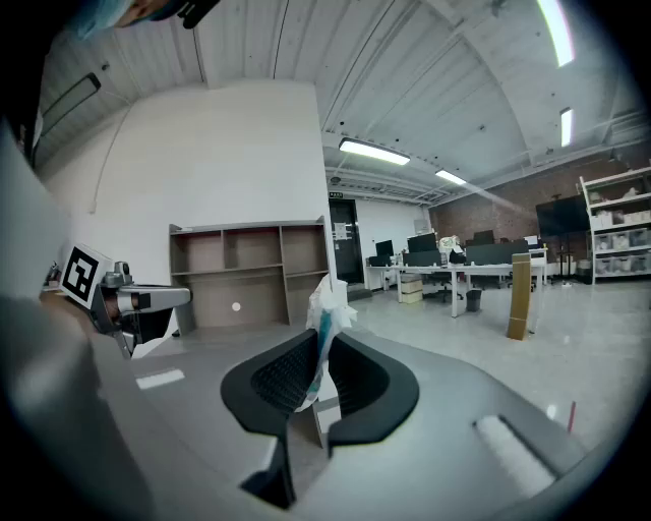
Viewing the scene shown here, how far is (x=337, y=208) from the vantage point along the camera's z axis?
395.9cm

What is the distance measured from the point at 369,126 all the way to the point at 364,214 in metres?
2.63

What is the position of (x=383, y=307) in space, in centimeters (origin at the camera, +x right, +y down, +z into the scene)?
(111.5, 98.5, 280.2)

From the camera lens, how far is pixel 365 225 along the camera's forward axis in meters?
4.11

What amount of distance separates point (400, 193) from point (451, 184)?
151.8 centimetres

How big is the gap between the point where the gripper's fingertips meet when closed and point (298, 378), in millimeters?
36

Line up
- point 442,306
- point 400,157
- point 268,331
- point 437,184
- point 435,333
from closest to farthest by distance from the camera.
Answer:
1. point 268,331
2. point 435,333
3. point 400,157
4. point 442,306
5. point 437,184

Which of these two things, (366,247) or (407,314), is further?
(366,247)

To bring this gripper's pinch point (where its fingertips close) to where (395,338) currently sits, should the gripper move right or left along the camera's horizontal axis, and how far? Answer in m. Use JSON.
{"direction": "right", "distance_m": 0.848}

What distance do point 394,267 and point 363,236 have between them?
1.40 metres

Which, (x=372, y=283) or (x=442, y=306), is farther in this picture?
(x=372, y=283)

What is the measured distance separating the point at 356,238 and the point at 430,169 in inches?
95.31

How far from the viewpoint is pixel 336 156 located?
95.95 inches

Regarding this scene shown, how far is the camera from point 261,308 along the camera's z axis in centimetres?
85.9

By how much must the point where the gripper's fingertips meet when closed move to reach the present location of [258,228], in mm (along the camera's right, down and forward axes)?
(-363, -210, 689)

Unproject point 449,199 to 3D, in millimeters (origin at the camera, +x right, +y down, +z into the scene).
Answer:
(3858, -1800, 3926)

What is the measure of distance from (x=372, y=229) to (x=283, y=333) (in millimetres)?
3952

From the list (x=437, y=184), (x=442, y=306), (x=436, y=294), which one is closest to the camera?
(x=442, y=306)

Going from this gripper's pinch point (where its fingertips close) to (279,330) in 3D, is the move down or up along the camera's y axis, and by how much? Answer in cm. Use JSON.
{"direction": "down", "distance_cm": 32.3}

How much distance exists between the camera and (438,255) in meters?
2.04

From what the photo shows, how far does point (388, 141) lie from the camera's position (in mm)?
2105

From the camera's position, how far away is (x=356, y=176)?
2955 mm

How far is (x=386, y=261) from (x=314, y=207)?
2.67 meters

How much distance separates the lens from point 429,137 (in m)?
1.89

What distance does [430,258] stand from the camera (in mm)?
2177

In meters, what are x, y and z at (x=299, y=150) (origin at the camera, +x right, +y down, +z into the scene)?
(-0.200, -0.796, 1.000)

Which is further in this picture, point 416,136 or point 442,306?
point 442,306
